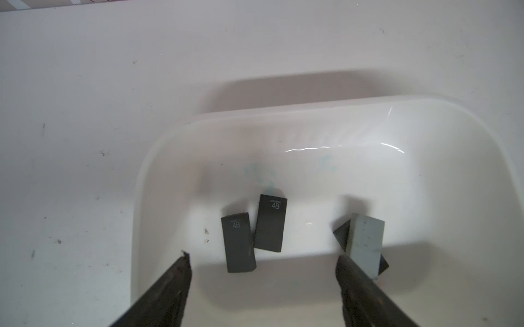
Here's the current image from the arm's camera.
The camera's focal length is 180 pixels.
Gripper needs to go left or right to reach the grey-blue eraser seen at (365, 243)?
right
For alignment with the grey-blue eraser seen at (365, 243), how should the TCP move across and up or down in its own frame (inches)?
right: 3.4 in / down: 1.5 in
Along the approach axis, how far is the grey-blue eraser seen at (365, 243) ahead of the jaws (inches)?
1.7 in
